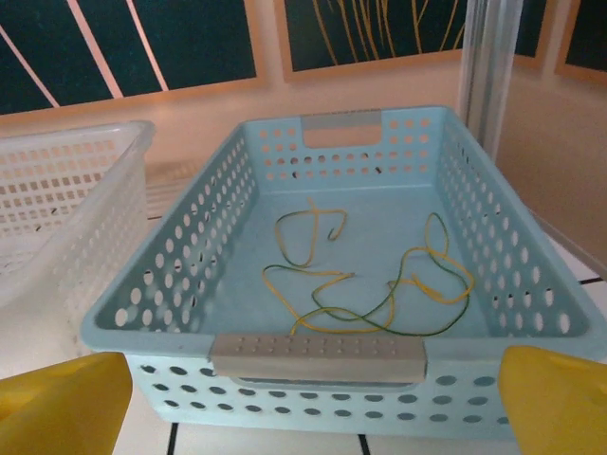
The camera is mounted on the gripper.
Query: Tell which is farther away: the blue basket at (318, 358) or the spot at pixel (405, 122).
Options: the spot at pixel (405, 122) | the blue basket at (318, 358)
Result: the spot at pixel (405, 122)
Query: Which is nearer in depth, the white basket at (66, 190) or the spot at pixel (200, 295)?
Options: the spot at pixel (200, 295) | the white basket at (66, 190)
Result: the spot at pixel (200, 295)
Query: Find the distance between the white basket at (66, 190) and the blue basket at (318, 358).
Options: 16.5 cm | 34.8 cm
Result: 34.8 cm
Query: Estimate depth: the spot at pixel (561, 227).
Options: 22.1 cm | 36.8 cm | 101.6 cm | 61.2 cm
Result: 36.8 cm
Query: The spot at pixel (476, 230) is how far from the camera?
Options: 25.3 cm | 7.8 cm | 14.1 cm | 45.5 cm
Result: 25.3 cm
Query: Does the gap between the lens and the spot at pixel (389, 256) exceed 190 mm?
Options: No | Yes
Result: Yes
